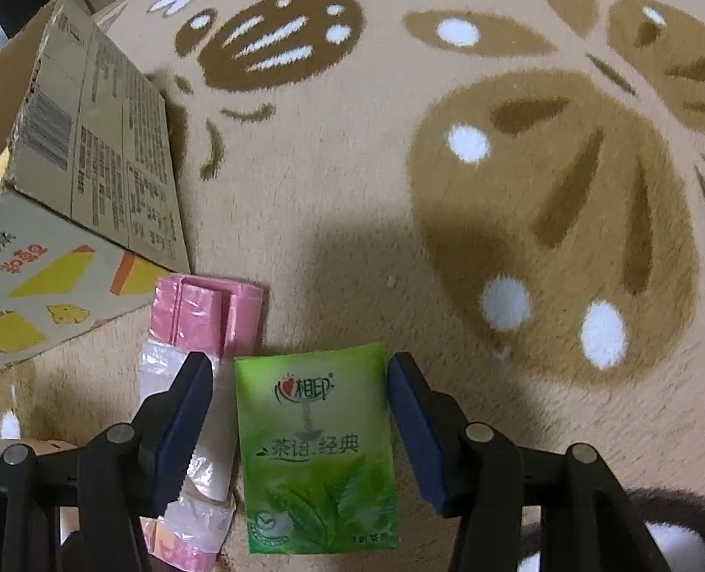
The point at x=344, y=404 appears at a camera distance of 11.1 cm.
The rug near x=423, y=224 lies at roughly 15.8 cm from the camera.
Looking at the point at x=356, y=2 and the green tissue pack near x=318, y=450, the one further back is the point at x=356, y=2.
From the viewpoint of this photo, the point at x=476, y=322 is 14.4 cm away.
